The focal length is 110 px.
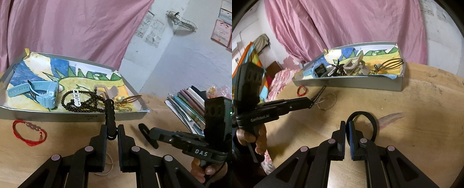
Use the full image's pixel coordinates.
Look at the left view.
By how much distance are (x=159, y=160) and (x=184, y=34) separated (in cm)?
126.1

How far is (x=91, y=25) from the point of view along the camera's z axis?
610 mm

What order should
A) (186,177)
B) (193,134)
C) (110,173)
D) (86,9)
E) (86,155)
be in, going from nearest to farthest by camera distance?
(186,177), (86,155), (110,173), (193,134), (86,9)

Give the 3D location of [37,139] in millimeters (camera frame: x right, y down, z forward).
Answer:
(-117, 67, 121)

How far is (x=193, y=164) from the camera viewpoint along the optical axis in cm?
14.3

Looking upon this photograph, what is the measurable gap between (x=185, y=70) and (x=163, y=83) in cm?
30.1

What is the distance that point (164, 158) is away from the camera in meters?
0.063

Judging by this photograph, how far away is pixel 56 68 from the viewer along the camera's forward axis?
0.299m

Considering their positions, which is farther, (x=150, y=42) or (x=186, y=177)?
(x=150, y=42)

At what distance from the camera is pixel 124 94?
349 millimetres

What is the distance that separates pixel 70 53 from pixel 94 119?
0.668 m

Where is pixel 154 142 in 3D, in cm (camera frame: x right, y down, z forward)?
(8.9, 11.0, 21.8)

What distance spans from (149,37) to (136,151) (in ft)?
3.502

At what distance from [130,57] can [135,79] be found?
27.9 centimetres

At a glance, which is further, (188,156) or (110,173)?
(188,156)

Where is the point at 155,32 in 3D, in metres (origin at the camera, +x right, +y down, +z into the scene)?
(0.384, -0.606, 0.888)

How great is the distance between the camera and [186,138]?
0.133m

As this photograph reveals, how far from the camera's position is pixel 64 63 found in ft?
1.061

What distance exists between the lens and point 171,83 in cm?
101.9

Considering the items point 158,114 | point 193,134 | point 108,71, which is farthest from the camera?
point 108,71

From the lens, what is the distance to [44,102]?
155 millimetres

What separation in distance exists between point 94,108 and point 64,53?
650mm

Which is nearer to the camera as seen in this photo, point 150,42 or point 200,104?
point 200,104
